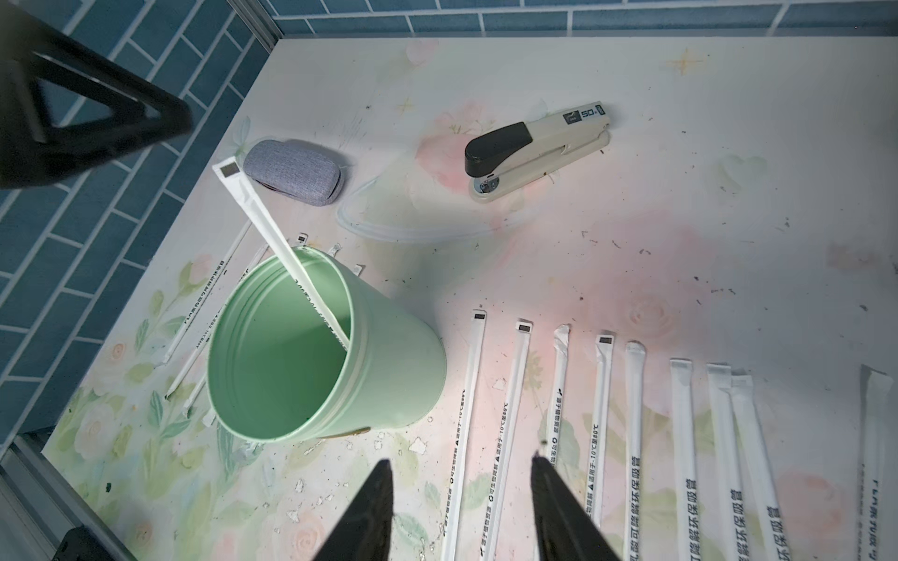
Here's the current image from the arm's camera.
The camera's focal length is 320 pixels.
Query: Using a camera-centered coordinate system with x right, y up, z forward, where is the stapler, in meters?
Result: (0.066, 0.128, 0.313)
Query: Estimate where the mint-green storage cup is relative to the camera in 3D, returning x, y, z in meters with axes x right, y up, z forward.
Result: (-0.043, -0.054, 0.209)
